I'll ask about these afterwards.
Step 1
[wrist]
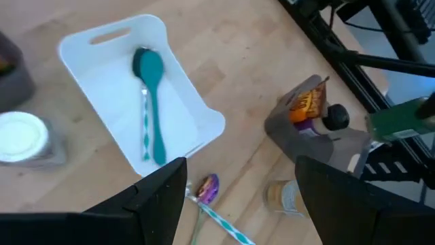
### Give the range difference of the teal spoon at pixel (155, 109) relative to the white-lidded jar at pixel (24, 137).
The distance from the camera to the teal spoon at pixel (155, 109) minus the distance to the white-lidded jar at pixel (24, 137) comes out to 15.5 cm.

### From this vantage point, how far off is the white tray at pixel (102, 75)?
The picture puts the white tray at pixel (102, 75) at a depth of 33.0 cm.

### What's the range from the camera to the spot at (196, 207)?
The distance from the camera to the spot at (196, 207) is 34.8 cm.

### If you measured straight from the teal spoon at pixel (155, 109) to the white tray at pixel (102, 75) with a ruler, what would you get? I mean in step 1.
distance from the teal spoon at pixel (155, 109) to the white tray at pixel (102, 75) is roughly 9.1 cm

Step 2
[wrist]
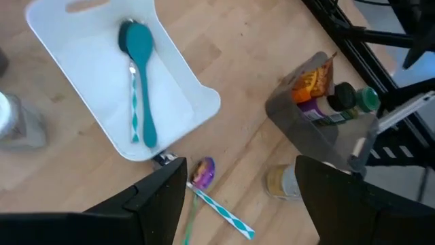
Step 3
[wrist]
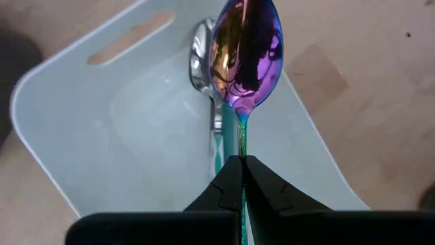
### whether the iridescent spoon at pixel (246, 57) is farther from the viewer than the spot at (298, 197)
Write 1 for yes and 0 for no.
1

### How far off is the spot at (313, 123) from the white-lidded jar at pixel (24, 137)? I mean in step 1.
The direct distance between the white-lidded jar at pixel (24, 137) and the spot at (313, 123) works out to 38.6 cm.

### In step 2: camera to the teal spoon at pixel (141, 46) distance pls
The distance from the camera to the teal spoon at pixel (141, 46) is 31.8 cm.

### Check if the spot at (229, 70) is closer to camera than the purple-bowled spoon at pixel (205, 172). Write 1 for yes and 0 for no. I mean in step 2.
0

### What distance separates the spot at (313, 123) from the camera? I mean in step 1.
The range from the camera to the spot at (313, 123) is 38.2 cm.

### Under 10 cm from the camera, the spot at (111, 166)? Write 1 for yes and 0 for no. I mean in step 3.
0

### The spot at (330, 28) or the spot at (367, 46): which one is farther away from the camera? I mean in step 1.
Between the spot at (367, 46) and the spot at (330, 28), the one that lies farther from the camera is the spot at (367, 46).

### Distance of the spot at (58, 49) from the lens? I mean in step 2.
As far as I can tell, the spot at (58, 49) is 27.8 cm from the camera.

